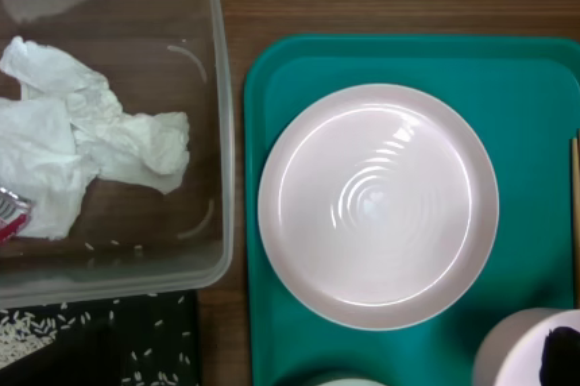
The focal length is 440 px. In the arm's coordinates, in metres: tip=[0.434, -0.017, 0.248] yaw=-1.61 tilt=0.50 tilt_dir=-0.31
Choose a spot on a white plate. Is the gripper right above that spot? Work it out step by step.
White plate: at (379, 188)
Spot straight below the gripper: (285, 242)
Error right in the image: about 0.074 m
Error up in the image: about 0.042 m
Image right, in the arm's axes = (cos(yaw), sin(yaw)) = (cos(-1.61), sin(-1.61)) = (-0.039, -0.999)
Image up, in the arm's axes = (-sin(yaw), cos(yaw)) = (0.999, -0.039)
Move = error right * image right + error up * image up = 0.074 * (-0.039, -0.999) + 0.042 * (0.999, -0.039) = (0.039, -0.076) m
Target = tip + move = (0.434, -0.017) + (0.039, -0.076) = (0.473, -0.093) m
Distance to move = sqrt(0.039^2 + (-0.076)^2) = 0.085 m
Lined up (within 0.02 m)? 0.085 >= 0.02, so no
